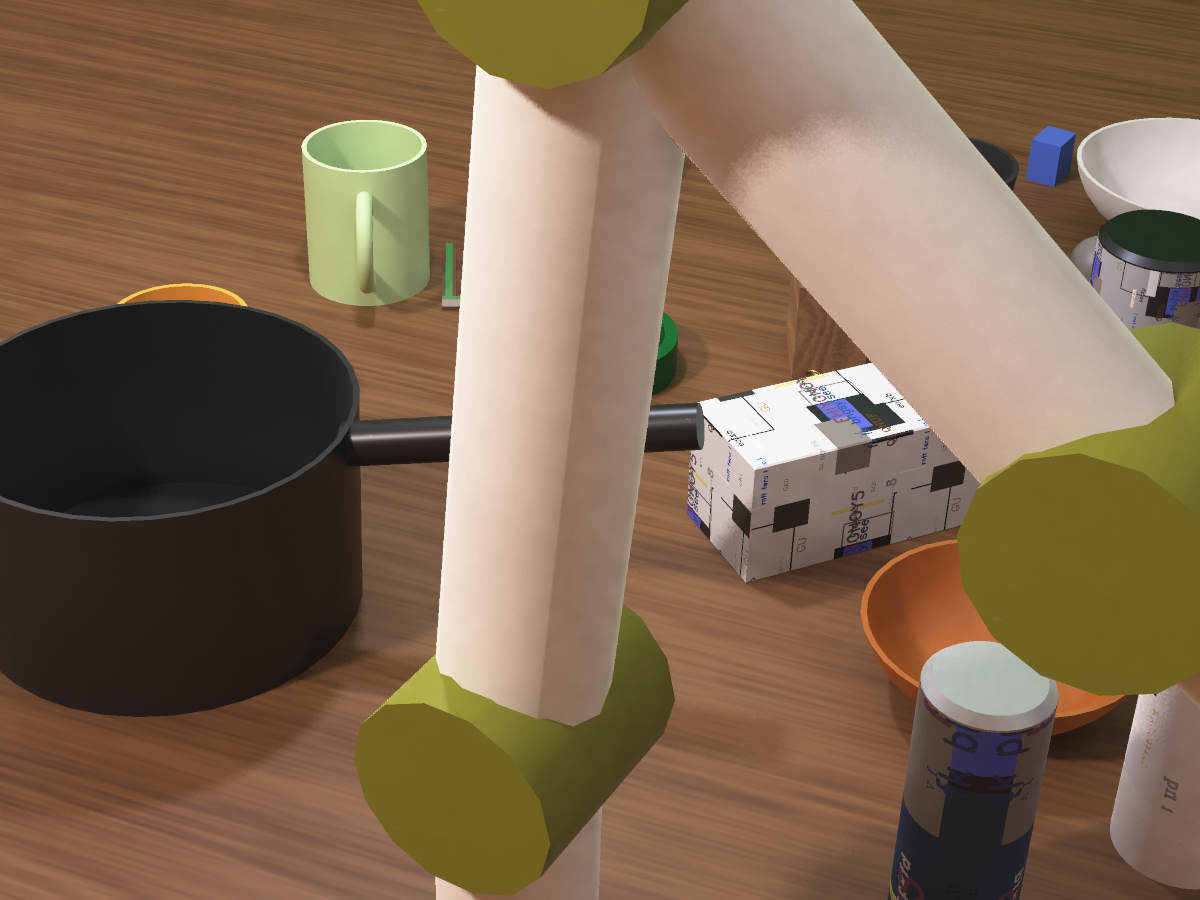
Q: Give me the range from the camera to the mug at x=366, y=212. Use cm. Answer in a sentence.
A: In camera coordinates, the mug at x=366, y=212 has a depth of 121.8 cm.
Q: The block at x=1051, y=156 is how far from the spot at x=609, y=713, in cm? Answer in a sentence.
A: Between the spot at x=609, y=713 and the block at x=1051, y=156, the distance is 89.1 cm.
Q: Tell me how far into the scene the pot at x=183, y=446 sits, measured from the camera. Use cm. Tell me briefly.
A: The pot at x=183, y=446 is at a depth of 109.0 cm.
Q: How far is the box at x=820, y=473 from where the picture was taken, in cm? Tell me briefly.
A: The box at x=820, y=473 sits 102.7 cm from the camera.
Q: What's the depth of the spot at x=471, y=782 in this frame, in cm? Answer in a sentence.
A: The picture puts the spot at x=471, y=782 at a depth of 64.8 cm.
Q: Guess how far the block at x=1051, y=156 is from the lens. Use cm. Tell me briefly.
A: The block at x=1051, y=156 sits 144.3 cm from the camera.
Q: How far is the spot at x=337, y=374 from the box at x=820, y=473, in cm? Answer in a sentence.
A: distance from the spot at x=337, y=374 to the box at x=820, y=473 is roughly 25.1 cm
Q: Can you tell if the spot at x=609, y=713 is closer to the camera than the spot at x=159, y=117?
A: yes
